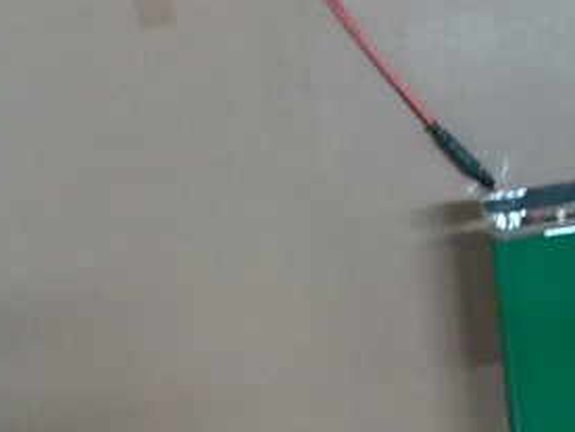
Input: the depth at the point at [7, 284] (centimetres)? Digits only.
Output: 54.5
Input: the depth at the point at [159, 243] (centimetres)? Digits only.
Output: 54.9
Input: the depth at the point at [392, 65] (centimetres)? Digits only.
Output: 54.6
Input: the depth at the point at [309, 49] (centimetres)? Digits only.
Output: 54.2
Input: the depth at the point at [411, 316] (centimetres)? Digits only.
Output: 56.5
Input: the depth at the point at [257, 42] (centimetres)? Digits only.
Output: 53.9
